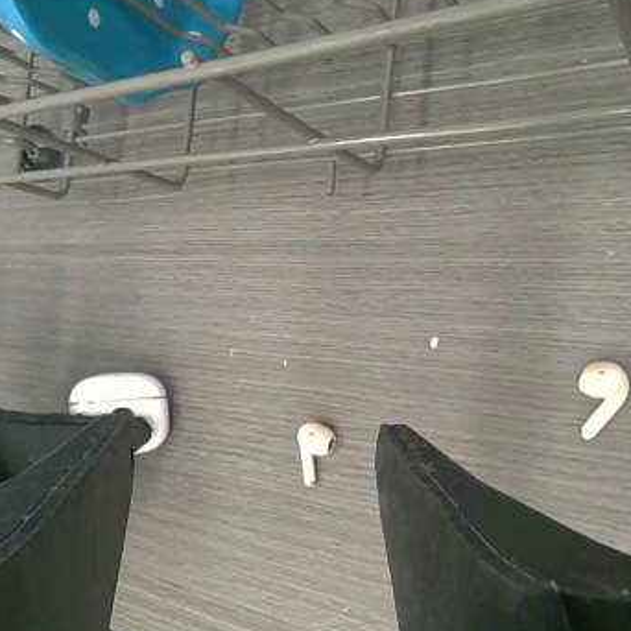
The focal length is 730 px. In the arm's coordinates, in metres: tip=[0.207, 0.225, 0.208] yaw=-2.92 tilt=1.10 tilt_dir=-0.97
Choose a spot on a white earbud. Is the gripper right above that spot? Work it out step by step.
White earbud: at (604, 382)
Spot straight below the gripper: (521, 437)
Offset right in the picture ≈ 0.036 m
Offset up in the picture ≈ 0.022 m
Picture right, in the arm's axes = (cos(yaw), sin(yaw)) = (cos(-2.92), sin(-2.92)) = (-0.976, -0.220)
Picture up, in the arm's axes = (-sin(yaw), cos(yaw)) = (0.220, -0.976)
Move = offset right · picture right + offset up · picture up = 0.036 · (-0.976, -0.220) + 0.022 · (0.220, -0.976) = (-0.030, -0.029) m
New position = tip + move = (0.207, 0.225) + (-0.030, -0.029) = (0.177, 0.196) m
Distance to move = √((-0.030)² + (-0.029)²) = 0.042 m
Lined up (within 0.02 m)? 0.042 ≥ 0.02, so no
